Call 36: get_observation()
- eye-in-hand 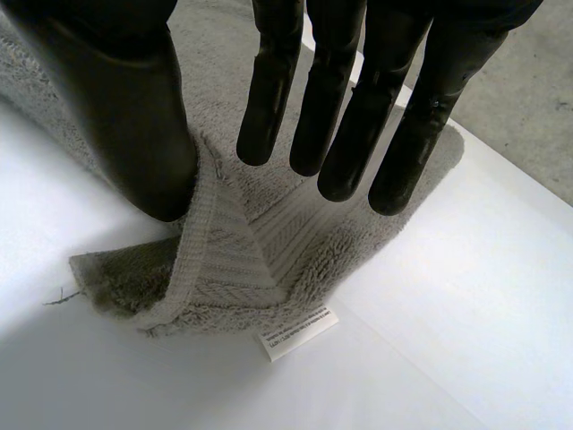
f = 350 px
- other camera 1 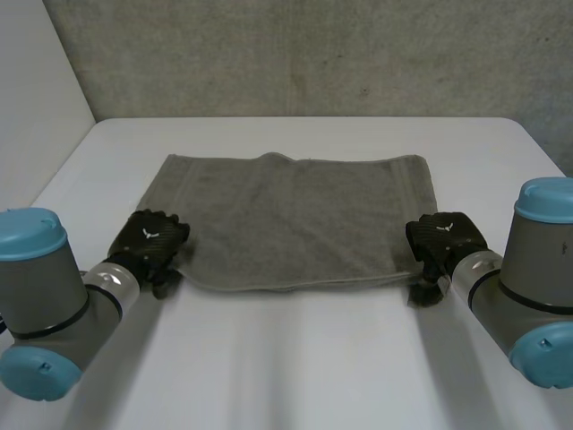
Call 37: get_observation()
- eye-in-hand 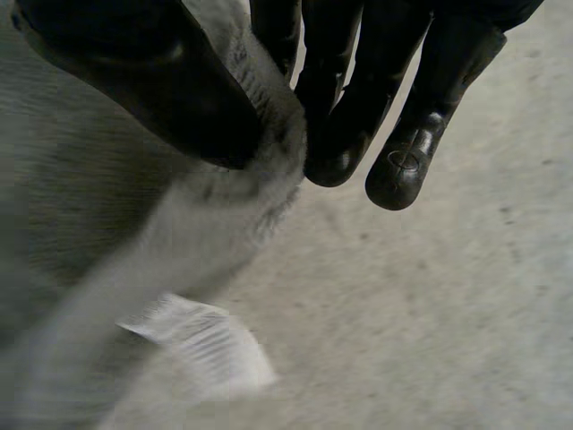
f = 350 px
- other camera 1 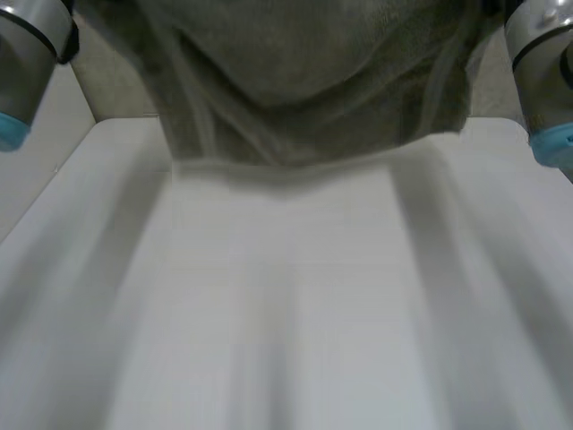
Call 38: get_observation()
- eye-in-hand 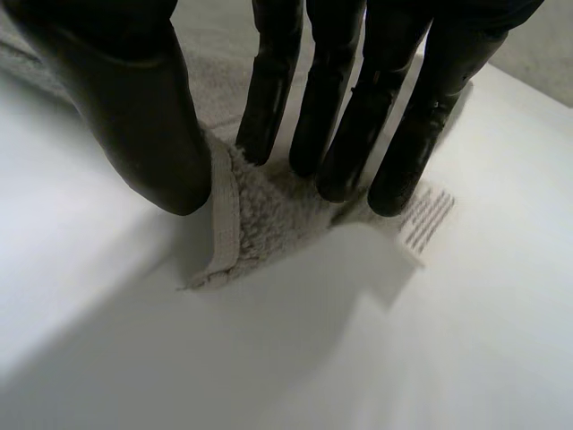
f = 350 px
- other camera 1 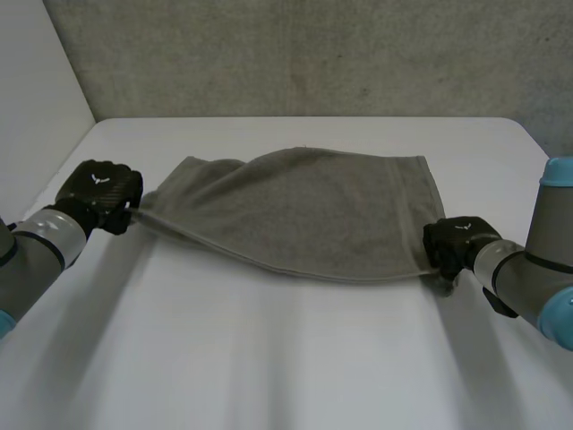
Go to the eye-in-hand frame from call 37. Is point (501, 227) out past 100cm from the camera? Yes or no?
no
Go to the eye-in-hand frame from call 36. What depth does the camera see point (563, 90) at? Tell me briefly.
Around 52.3cm.
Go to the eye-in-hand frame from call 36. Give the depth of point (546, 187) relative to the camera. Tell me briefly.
Around 58.7cm.
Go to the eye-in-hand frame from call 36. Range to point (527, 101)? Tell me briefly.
Close to 55.0cm.
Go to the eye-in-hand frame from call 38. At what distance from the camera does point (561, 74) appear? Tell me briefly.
Depth: 51.8cm.
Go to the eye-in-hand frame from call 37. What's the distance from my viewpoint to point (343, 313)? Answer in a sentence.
Its depth is about 55.4cm.
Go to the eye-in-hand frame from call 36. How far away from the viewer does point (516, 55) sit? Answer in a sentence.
It's roughly 53.4cm from the lens.
